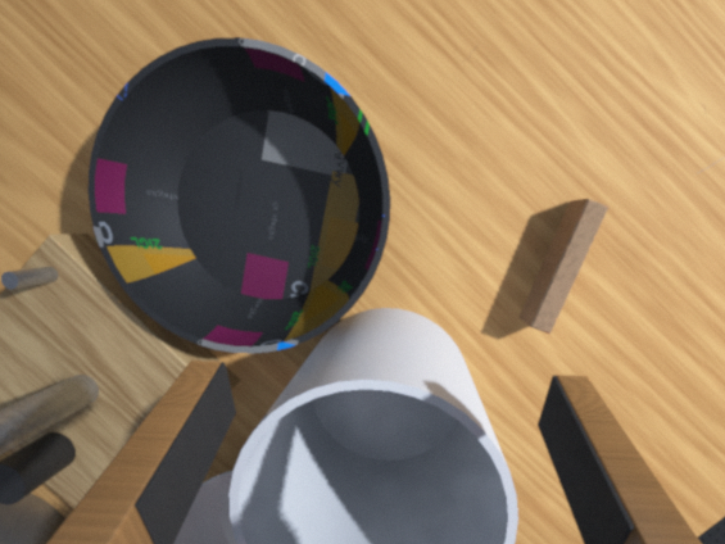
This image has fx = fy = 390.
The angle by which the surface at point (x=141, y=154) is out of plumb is 23 degrees.
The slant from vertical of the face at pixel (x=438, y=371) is 0 degrees.
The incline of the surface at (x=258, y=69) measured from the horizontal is 70 degrees.
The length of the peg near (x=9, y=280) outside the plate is 20 mm.
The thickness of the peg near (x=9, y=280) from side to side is 8 mm.
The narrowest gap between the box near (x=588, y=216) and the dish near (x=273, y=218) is 80 mm.
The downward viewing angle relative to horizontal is 80 degrees.
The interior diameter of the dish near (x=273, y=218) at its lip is 127 mm.
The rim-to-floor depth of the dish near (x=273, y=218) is 37 mm.
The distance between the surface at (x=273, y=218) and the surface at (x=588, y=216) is 154 mm.
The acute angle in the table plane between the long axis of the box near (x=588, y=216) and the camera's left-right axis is 70 degrees.
